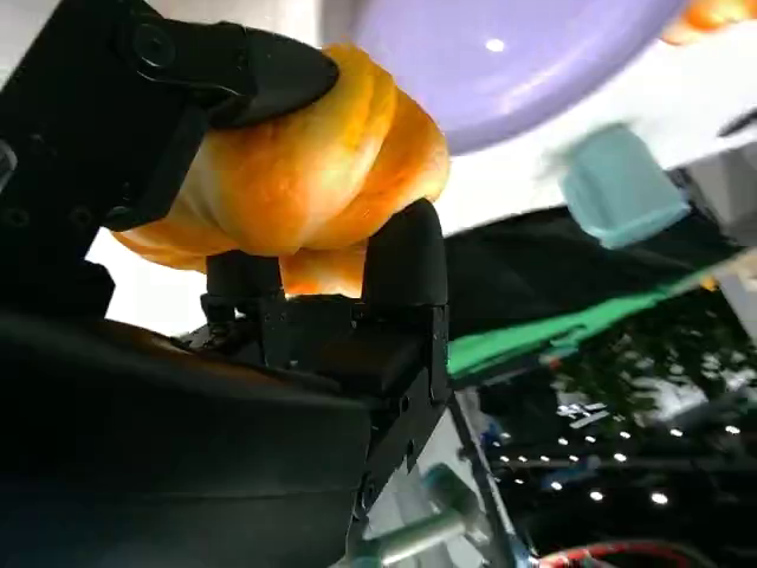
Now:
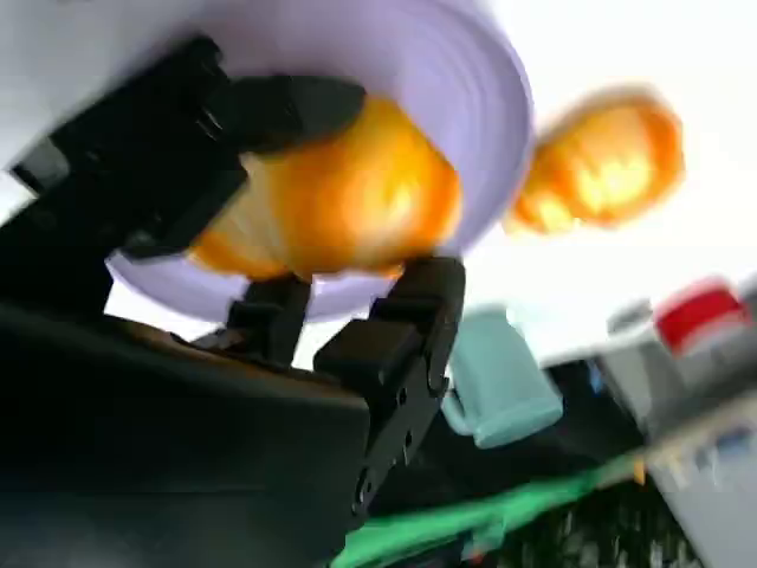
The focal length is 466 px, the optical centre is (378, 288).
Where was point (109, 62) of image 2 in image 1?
out of view
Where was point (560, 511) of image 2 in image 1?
[618, 328]
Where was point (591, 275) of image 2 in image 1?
[725, 73]
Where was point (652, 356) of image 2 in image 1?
[736, 167]
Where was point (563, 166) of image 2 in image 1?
out of view
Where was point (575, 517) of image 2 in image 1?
[633, 332]
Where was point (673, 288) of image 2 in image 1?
out of view
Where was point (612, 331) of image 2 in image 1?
[724, 135]
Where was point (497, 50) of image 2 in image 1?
out of view
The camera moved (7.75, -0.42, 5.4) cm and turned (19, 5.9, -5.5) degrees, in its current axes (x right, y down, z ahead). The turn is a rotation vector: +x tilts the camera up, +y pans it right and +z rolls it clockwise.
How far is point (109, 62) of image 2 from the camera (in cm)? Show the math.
Same point in image 1: out of view, so can't triangulate
Depth by eye: about 14.8 cm
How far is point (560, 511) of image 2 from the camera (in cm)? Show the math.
Same point in image 1: (618, 328)
Lens distortion: small
With the camera's turn undone = (618, 328) rotated by (-19, -5.9, 5.5) degrees = (567, 511)
Shift in x = 567 - 560 = 7 px, too small to triangulate
Depth by eye: about 367.9 cm
